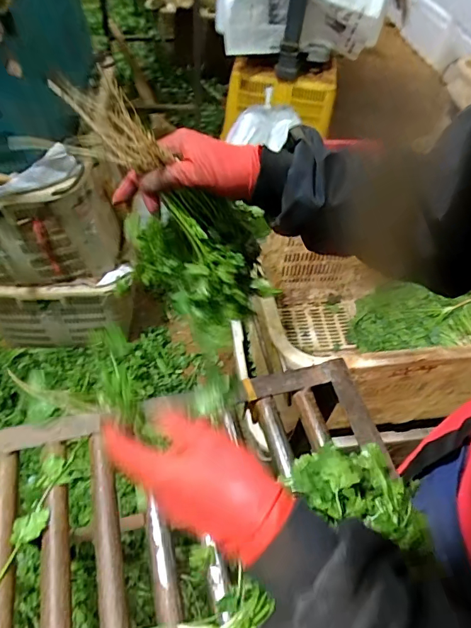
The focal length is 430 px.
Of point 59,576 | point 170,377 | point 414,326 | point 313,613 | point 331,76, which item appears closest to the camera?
point 313,613

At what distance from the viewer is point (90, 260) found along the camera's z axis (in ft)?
3.702

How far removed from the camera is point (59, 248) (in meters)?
1.063

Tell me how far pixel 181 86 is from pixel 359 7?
153.0cm

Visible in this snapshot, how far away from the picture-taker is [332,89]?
1550 mm

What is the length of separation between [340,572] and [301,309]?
94.1 cm

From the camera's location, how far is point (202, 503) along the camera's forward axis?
0.273 m

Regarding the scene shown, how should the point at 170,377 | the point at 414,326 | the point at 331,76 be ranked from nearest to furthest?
the point at 414,326 < the point at 170,377 < the point at 331,76

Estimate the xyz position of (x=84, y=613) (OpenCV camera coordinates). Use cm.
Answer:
(-33.2, 65.9, 94.9)

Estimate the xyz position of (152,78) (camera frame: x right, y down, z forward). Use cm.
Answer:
(-47.8, -134.9, 247.2)

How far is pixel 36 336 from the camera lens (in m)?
1.341

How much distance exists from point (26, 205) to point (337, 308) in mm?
787

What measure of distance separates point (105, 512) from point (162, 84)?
259.9 cm

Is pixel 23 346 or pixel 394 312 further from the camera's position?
pixel 23 346

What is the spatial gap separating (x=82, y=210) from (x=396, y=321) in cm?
82.6

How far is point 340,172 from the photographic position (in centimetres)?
37.3

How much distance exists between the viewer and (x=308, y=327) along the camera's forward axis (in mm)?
1120

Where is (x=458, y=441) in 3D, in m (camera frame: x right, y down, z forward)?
(0.220, 0.126, 0.426)

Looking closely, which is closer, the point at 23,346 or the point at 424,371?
the point at 424,371

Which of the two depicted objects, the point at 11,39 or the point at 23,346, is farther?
the point at 23,346

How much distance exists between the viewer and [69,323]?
4.252 feet

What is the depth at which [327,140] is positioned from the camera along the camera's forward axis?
1620 mm

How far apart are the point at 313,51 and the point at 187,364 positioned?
1.129 meters
